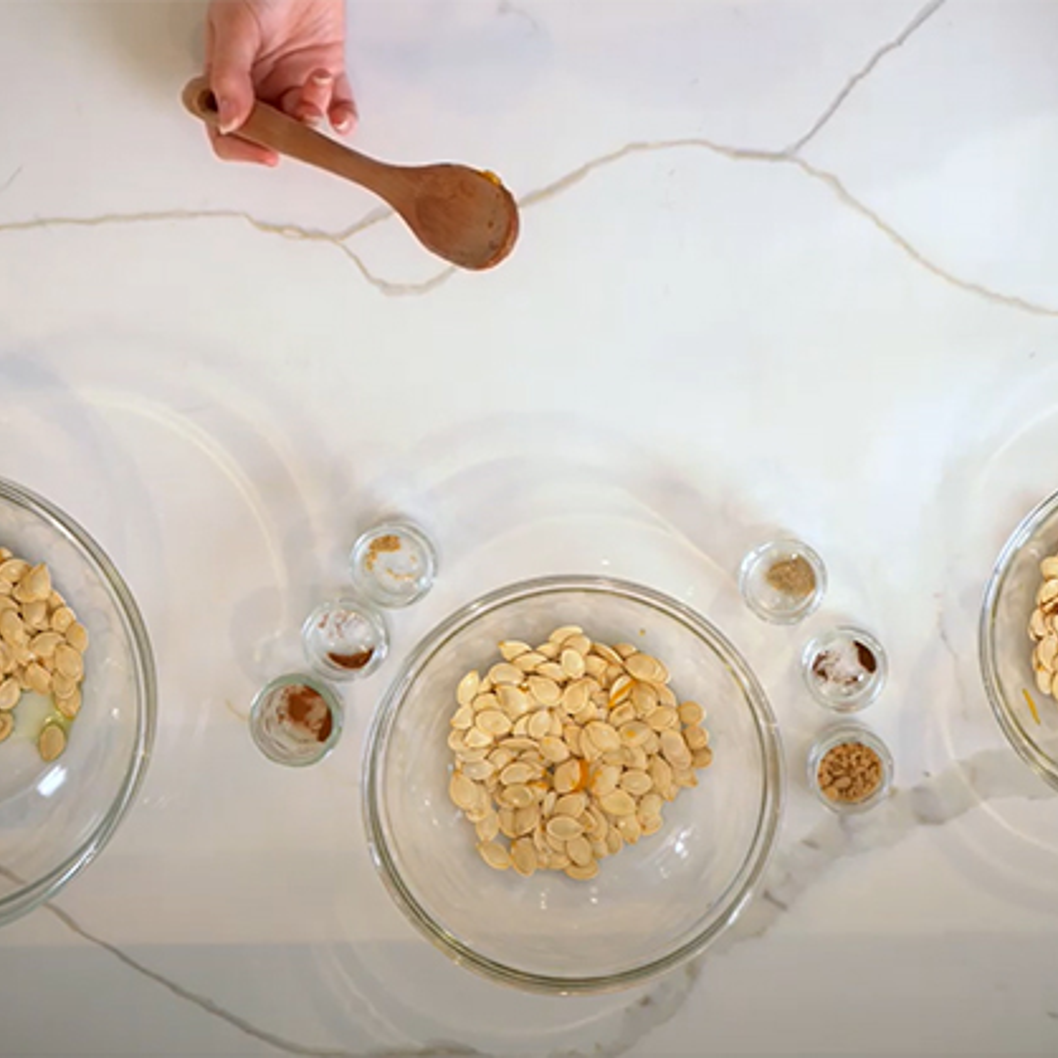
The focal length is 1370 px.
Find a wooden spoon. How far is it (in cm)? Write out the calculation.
Position in the image: (406, 188)
Endpoints: (183, 89), (512, 239)
Apparent size = √((512 - 183)² + (239 - 89)²) = 362 px
Actual size ≈ 18.0 cm
Depth = focal length × actual size / apparent size = 1370 × 18.0 / 362 = 68.1 cm
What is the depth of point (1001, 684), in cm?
75.1
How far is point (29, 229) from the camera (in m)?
0.77
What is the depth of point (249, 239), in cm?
76.8
